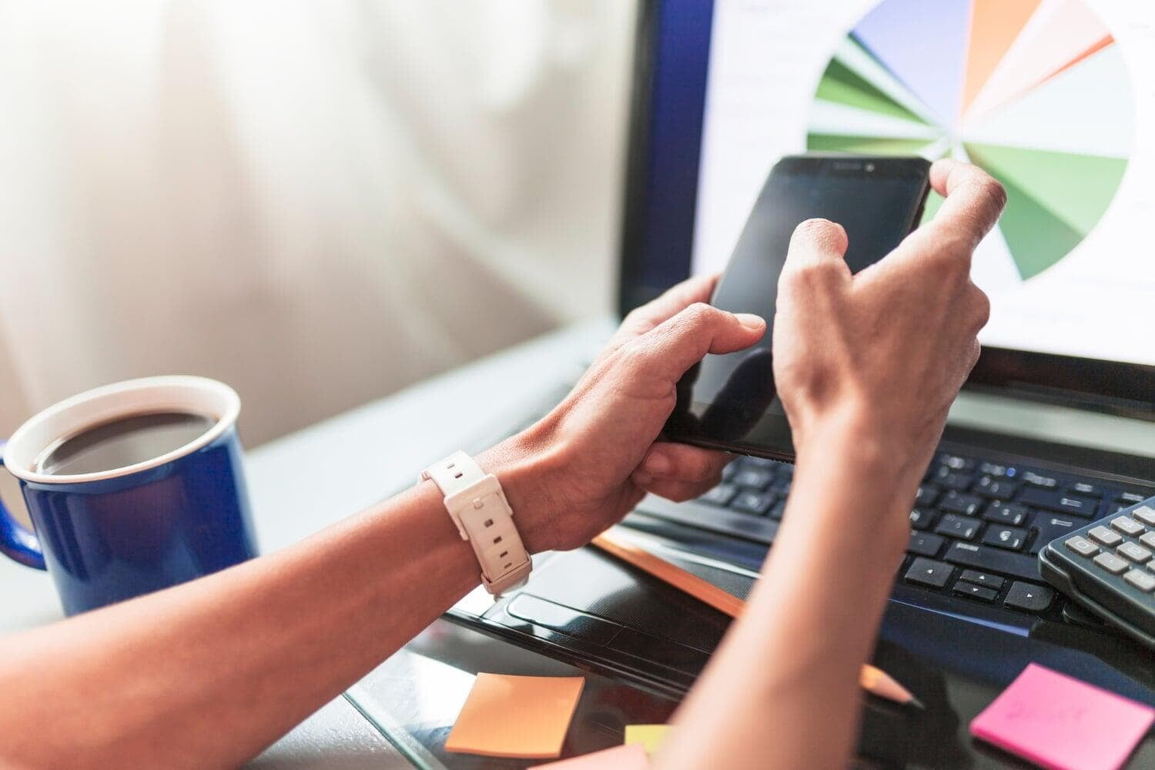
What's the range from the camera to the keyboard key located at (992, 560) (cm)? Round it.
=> 51 cm
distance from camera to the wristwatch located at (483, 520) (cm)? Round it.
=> 51 cm
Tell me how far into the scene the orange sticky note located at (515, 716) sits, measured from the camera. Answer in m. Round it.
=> 0.45 m
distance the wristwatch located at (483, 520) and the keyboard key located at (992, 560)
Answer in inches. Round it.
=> 10 in
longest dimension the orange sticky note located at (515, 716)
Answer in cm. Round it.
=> 6 cm
